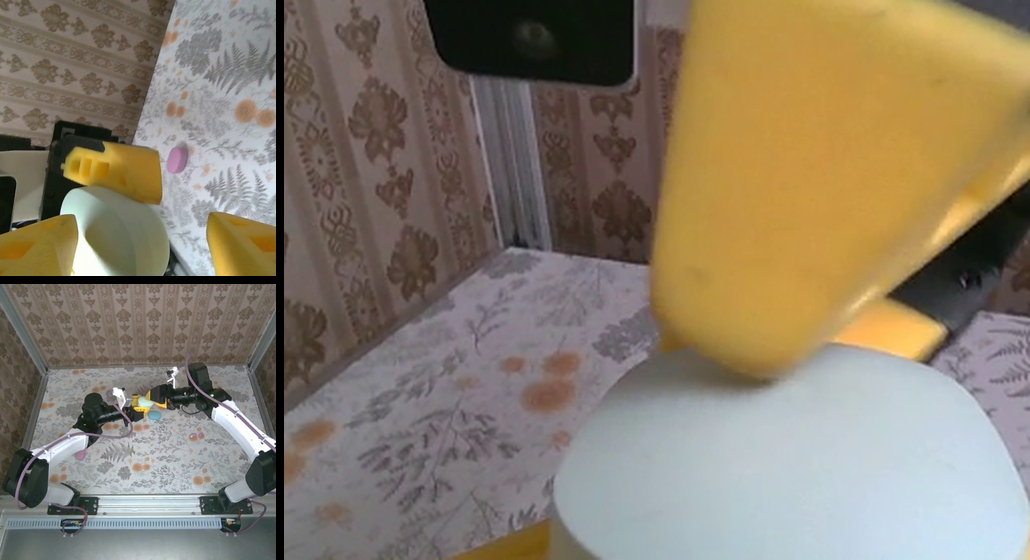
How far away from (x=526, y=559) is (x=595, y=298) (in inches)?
25.43

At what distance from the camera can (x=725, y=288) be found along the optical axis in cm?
7.2

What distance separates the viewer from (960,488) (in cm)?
6.0

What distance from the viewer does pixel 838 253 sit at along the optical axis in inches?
2.65

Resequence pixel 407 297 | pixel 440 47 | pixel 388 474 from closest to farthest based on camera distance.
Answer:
1. pixel 440 47
2. pixel 388 474
3. pixel 407 297

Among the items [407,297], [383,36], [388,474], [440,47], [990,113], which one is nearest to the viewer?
[990,113]

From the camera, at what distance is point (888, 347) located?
137 mm

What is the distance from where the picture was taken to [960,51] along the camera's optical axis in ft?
0.198

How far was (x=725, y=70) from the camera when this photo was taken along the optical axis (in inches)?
2.64

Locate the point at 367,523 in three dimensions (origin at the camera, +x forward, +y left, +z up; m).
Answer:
(0.501, 0.172, -0.145)

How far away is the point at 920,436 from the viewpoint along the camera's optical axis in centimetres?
6.6

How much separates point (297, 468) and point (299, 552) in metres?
0.081

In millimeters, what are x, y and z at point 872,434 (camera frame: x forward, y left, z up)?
(66, -19, -13)

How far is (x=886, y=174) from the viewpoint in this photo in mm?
64

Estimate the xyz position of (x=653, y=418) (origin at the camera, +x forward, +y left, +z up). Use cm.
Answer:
(7.1, 0.0, -1.2)

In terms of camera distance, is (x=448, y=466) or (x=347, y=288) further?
(x=347, y=288)

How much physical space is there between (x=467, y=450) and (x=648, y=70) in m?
0.390

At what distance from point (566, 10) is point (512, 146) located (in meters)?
0.697

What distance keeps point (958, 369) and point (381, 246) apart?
503 millimetres

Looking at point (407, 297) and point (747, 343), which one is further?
point (407, 297)

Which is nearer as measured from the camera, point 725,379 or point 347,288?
point 725,379

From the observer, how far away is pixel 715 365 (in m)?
0.080

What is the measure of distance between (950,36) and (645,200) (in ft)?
2.513
